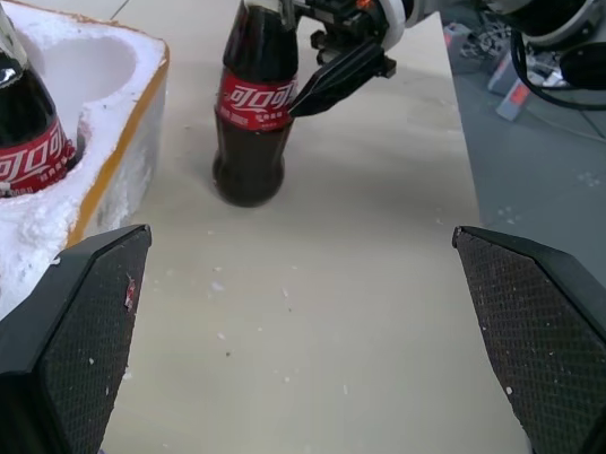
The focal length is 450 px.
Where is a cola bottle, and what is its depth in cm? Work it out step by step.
Location: (258, 83)
Edge pixels: (224, 68), (295, 76)
Apparent size = √((295 − 224)² + (76 − 68)²) = 71 px
Actual size ≈ 4.3 cm
Depth = focal length × actual size ÷ apparent size = 450 × 4.3 ÷ 71 = 27.3 cm
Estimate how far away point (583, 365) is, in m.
0.062
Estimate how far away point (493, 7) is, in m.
0.338
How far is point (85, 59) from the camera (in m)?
0.282
